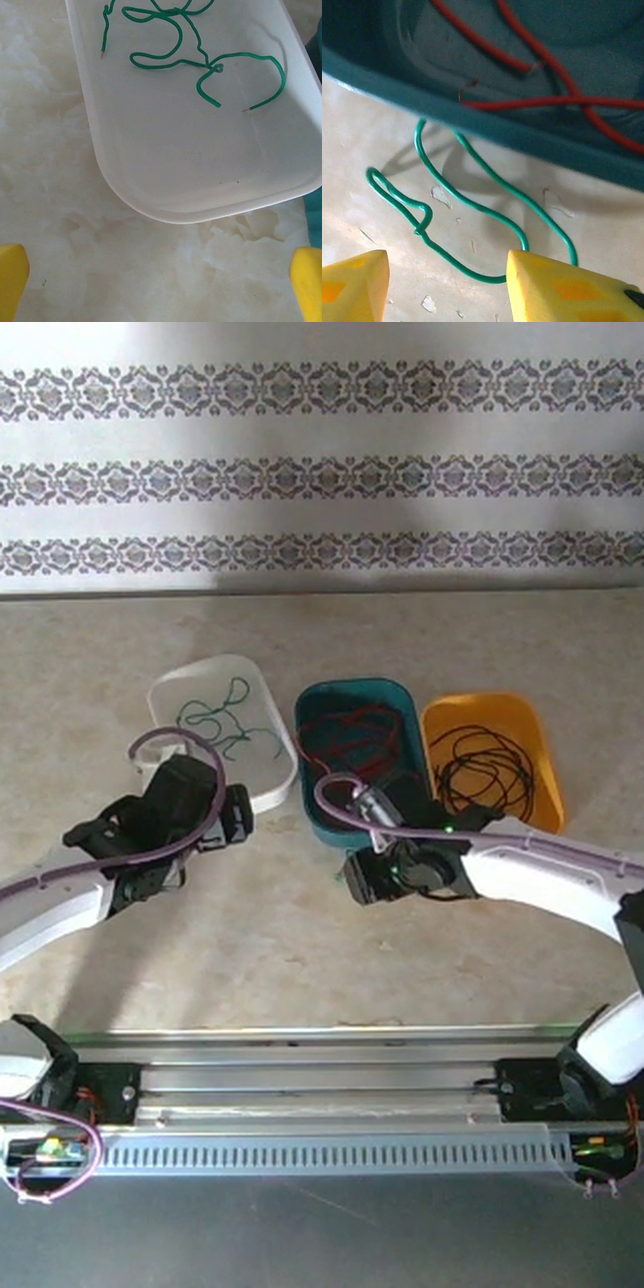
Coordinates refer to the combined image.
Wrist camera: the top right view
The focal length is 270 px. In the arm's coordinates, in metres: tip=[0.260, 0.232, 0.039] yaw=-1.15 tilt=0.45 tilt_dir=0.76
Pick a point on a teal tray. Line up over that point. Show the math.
Teal tray: at (399, 87)
Going straight down, the gripper lands at: (458, 236)
Gap right in the image ≈ -0.005 m
Gap up in the image ≈ 0.053 m
Image right, in the arm's axes = (cos(yaw), sin(yaw)) = (cos(-1.15), sin(-1.15)) = (0.408, -0.913)
Image up, in the arm's axes = (-sin(yaw), cos(yaw)) = (0.913, 0.408)
Move = gap right × image right + gap up × image up = -0.005 × (0.408, -0.913) + 0.053 × (0.913, 0.408) = (0.046, 0.026) m
Target = tip + move = (0.260, 0.232) + (0.046, 0.026) = (0.306, 0.258) m
Length of the move = √(0.046² + 0.026²) = 0.053 m
Lined up before the move (within 0.02 m)? 0.053 ≥ 0.02, so no
